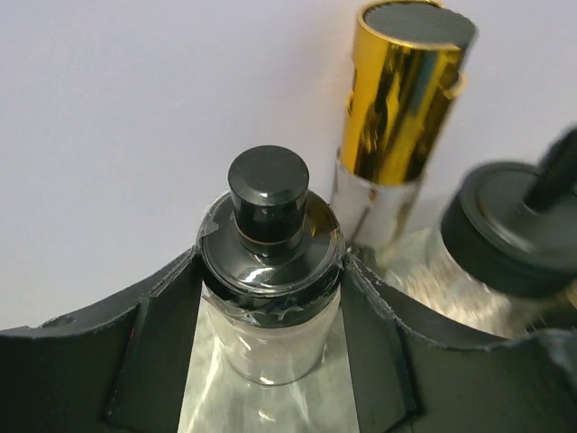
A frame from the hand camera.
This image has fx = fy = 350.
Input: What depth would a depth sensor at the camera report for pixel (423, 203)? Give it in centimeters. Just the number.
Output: 25.4
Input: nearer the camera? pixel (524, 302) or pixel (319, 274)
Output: pixel (319, 274)
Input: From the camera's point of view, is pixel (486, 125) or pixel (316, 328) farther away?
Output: pixel (486, 125)
